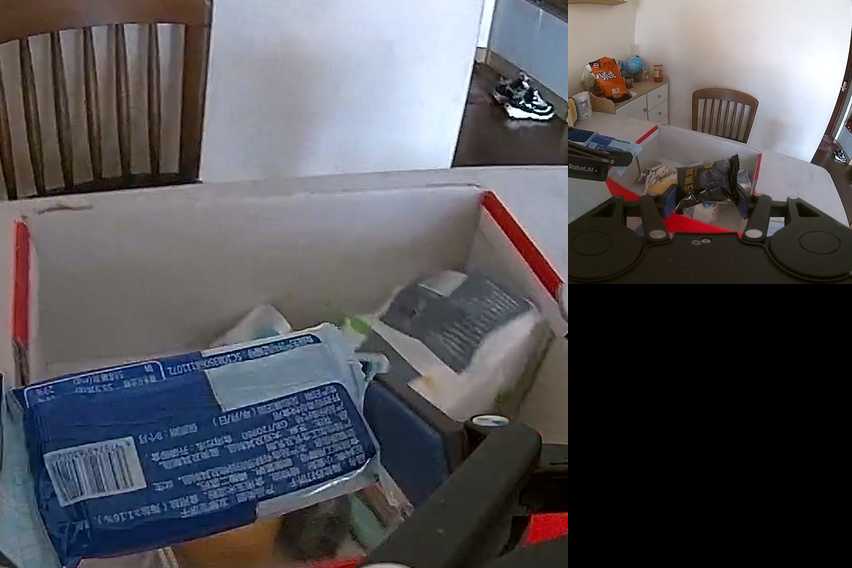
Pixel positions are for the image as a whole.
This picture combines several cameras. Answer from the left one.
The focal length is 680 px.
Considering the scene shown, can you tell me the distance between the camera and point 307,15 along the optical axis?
116.4 cm

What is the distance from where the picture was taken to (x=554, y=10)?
2.524 metres

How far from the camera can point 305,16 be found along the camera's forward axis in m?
1.162

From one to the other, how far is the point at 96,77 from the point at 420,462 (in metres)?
1.071

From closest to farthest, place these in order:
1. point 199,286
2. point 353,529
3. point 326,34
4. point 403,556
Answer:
point 403,556
point 353,529
point 199,286
point 326,34

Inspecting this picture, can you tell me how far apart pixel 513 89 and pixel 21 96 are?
7.230 feet

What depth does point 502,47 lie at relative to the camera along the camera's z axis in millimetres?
2926

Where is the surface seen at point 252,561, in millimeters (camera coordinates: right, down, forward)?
(-11, 125, 288)

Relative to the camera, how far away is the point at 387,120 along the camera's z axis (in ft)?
4.514

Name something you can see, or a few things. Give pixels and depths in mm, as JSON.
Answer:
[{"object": "blue flat packet", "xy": [196, 455], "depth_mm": 135}, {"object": "wooden chair", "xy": [75, 12], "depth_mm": 951}, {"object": "red cardboard box", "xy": [269, 252], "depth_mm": 388}]

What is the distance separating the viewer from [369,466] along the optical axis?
141mm

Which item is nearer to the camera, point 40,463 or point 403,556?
point 403,556

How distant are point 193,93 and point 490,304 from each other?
86.6cm

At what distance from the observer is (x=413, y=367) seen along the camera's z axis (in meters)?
0.366

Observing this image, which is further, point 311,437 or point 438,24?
point 438,24

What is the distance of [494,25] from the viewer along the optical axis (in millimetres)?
2937

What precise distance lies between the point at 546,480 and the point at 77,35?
3.532ft

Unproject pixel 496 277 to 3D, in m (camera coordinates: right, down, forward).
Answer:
(0.129, -0.002, 0.398)
